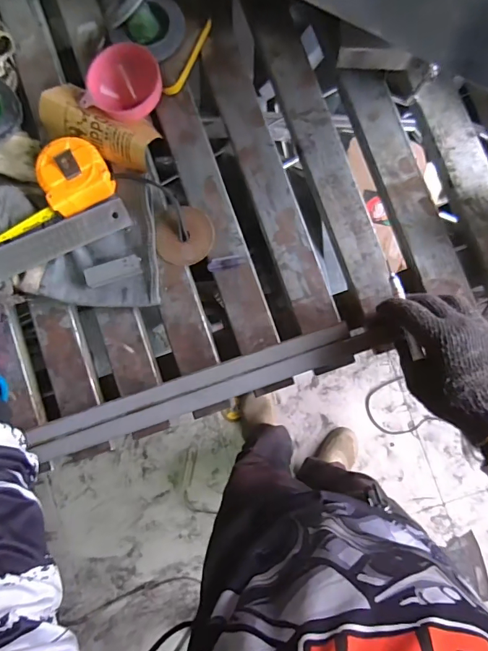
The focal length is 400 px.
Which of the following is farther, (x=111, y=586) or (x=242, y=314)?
(x=111, y=586)

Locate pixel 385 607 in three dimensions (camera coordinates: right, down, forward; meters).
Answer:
(0.098, 0.196, 0.277)

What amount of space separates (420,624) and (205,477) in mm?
1101

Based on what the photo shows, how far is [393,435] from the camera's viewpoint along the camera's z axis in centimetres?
127.2

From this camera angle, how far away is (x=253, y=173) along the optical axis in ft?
1.625

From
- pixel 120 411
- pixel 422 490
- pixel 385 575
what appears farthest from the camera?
pixel 422 490

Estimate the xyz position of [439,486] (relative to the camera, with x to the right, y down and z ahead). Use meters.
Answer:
(0.610, 0.501, 1.255)

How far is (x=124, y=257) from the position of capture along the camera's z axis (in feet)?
1.561

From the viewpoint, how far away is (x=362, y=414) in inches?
50.53

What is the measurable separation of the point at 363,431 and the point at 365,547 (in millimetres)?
959

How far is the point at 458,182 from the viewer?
0.480 meters

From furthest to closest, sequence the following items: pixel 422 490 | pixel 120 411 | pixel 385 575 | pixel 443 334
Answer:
pixel 422 490 > pixel 120 411 > pixel 443 334 > pixel 385 575

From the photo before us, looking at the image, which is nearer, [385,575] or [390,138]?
[385,575]

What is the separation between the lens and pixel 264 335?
480mm

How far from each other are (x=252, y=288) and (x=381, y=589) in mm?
317

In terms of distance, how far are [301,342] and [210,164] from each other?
24.9cm

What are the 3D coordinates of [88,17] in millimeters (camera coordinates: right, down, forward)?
(-201, -398, 525)

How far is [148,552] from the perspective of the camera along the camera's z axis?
50.45 inches

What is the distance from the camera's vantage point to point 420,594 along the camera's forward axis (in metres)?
0.293

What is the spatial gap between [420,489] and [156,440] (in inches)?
33.29

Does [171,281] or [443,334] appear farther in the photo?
[171,281]

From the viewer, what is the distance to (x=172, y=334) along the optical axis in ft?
1.604

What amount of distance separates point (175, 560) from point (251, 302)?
1.150 metres
